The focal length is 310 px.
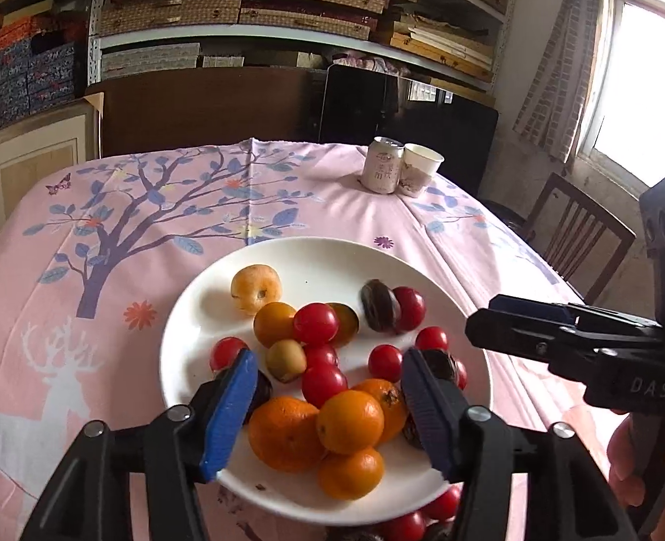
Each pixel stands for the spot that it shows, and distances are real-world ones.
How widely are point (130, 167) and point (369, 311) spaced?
0.494 m

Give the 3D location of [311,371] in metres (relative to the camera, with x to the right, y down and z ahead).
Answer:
(-0.013, 0.063, 0.184)

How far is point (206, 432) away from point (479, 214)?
55.5 cm

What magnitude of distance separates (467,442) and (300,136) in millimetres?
1243

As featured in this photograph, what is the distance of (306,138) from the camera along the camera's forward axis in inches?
45.79

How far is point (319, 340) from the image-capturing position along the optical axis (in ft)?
0.675

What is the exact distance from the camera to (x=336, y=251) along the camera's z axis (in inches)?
12.32

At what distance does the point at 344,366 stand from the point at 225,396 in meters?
0.162

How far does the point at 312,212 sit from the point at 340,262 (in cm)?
14.0

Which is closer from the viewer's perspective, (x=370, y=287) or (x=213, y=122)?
(x=370, y=287)

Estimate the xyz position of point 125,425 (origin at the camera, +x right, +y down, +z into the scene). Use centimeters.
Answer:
(-14.8, 11.0, 16.0)

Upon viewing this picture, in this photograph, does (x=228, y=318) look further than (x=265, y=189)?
No

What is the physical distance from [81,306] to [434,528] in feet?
1.138

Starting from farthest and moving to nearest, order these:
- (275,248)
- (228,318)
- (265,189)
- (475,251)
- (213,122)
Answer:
(213,122) → (265,189) → (475,251) → (275,248) → (228,318)

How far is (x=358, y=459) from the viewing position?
0.478 feet

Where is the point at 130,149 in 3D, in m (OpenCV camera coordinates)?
(-0.754, -0.462, 0.896)

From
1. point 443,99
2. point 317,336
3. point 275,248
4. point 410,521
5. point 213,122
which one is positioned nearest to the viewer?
point 410,521

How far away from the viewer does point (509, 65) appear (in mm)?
1207

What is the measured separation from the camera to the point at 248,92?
97.7cm

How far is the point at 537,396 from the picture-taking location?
24.0 centimetres

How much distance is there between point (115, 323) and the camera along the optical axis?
220mm

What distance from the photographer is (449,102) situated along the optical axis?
3.914 feet

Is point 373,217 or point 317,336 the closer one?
point 317,336
